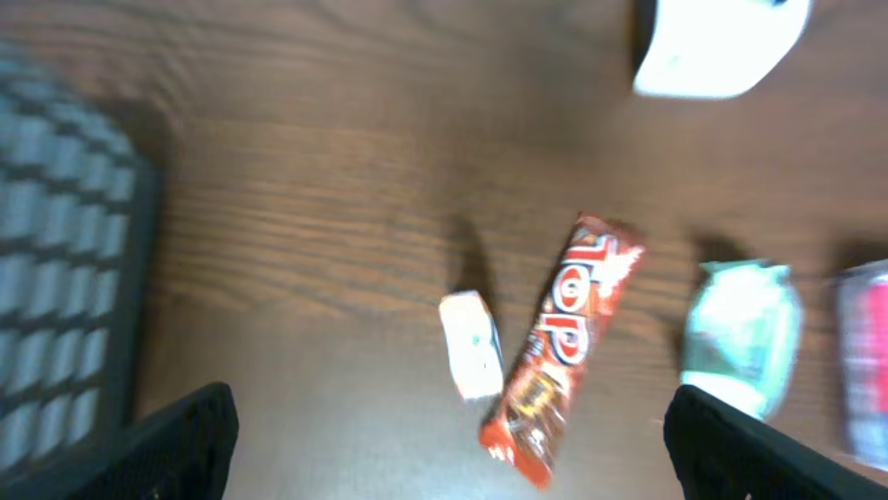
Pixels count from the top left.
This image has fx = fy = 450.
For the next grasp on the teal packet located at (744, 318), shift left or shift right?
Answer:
right
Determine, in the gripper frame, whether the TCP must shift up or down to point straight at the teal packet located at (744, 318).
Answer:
down
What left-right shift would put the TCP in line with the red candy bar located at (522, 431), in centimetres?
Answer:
right 4.7 centimetres
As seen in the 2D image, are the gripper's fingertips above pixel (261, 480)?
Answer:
yes
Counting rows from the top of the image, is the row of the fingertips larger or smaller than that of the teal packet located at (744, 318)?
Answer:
larger
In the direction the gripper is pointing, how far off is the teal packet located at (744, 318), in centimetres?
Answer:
15.5 centimetres
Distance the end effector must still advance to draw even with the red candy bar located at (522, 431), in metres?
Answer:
0.133 metres
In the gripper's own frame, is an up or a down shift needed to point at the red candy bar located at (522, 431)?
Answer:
down
